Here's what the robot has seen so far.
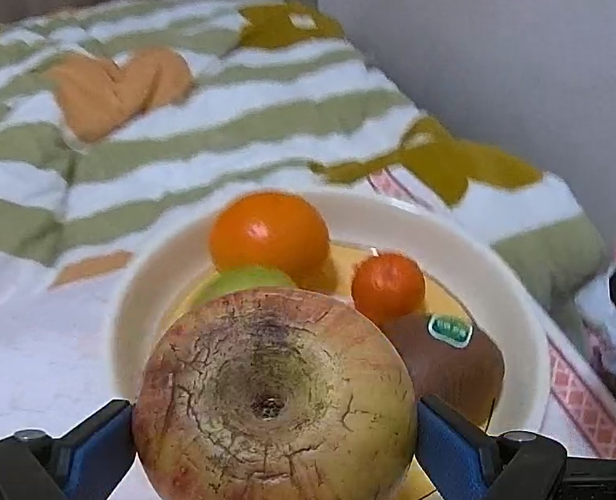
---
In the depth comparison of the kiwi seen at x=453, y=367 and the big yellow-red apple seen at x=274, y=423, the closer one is the big yellow-red apple.
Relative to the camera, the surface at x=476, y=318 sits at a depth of 29.8 centimeters.
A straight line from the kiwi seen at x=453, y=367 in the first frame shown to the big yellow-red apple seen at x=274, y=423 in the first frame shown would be 13.0 centimeters long.
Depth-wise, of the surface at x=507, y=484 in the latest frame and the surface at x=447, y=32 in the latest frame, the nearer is the surface at x=507, y=484 in the latest frame.
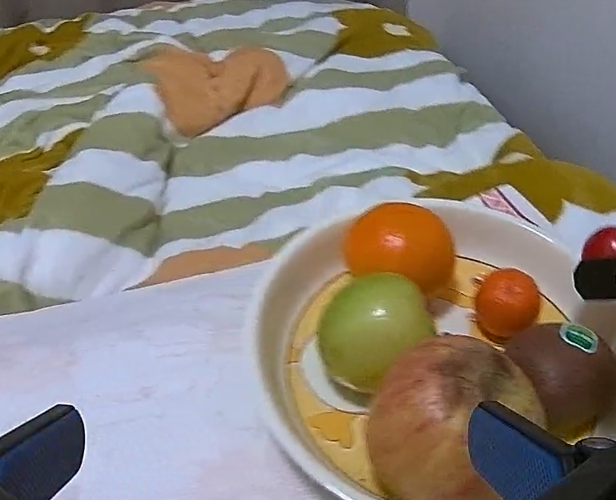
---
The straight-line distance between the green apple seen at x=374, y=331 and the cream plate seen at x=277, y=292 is 6.2 centimeters.
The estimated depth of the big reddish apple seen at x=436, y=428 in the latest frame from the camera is 19.6 centimeters.
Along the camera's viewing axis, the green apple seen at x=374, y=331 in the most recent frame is 25.4 centimeters out.
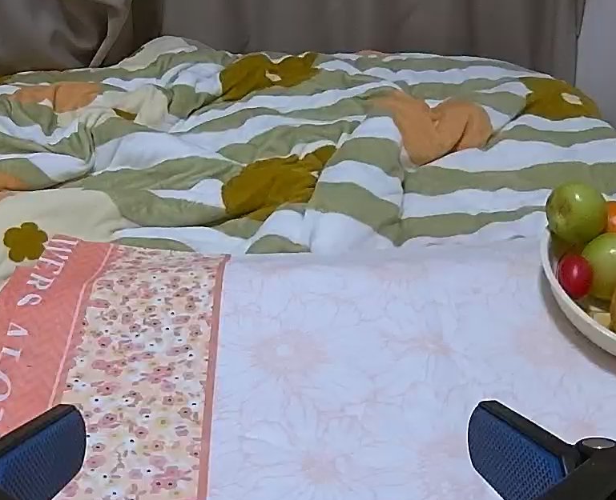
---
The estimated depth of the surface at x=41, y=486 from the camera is 11.4 centimeters.
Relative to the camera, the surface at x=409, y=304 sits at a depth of 45.8 centimeters.
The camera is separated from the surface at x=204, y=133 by 108.3 centimeters.
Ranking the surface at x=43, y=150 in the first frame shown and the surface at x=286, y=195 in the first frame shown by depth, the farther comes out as the surface at x=43, y=150 in the first frame shown.
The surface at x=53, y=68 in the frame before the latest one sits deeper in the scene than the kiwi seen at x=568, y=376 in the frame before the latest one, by 68.6 centimeters.
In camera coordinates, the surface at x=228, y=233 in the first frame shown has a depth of 28.4 centimeters.
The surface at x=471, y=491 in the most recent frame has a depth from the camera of 32.8 centimeters.
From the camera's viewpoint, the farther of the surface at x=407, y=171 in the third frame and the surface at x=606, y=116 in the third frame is the surface at x=606, y=116 in the third frame.
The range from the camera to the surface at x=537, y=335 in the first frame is 26.1 centimeters.
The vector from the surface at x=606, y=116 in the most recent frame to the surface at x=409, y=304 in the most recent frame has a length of 116.4 centimeters.
